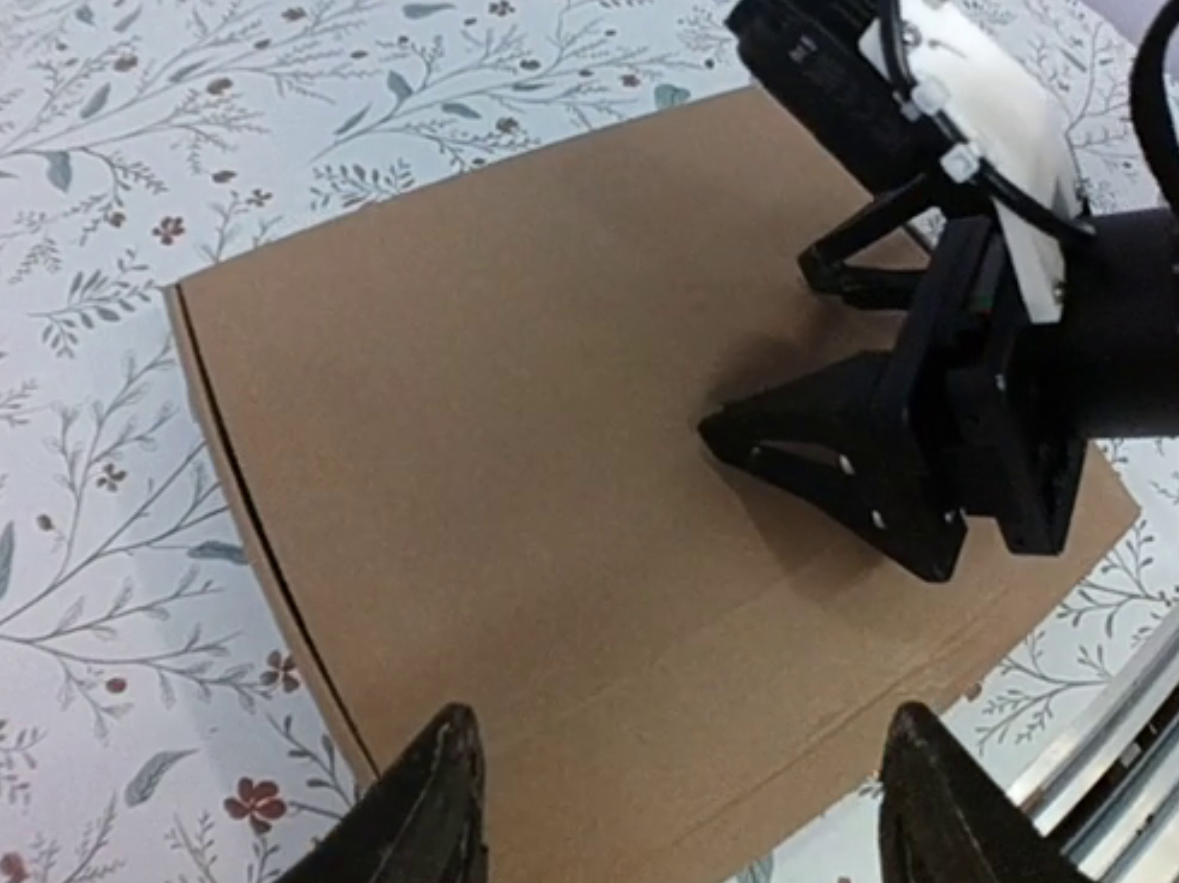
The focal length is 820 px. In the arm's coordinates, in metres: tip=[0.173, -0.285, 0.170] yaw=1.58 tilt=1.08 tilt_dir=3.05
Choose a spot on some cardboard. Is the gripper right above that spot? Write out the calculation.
Cardboard: pixel (453, 383)
Going straight down, the gripper lands at: (597, 799)
Offset right in the image ~ -0.050 m
Offset up in the image ~ 0.113 m
Image right, in the arm's axes = (cos(yaw), sin(yaw)) = (cos(1.58), sin(1.58)) = (-0.009, 1.000)
Image up, in the arm's axes = (-sin(yaw), cos(yaw)) = (-1.000, -0.009)
Move = offset right * image right + offset up * image up = -0.050 * (-0.009, 1.000) + 0.113 * (-1.000, -0.009) = (-0.113, -0.051) m
New position = tip + move = (0.173, -0.285) + (-0.113, -0.051) = (0.060, -0.336) m
Distance to move = sqrt((-0.113)**2 + (-0.051)**2) = 0.124 m
Lined up (within 0.02 m)? 0.124 >= 0.02, so no
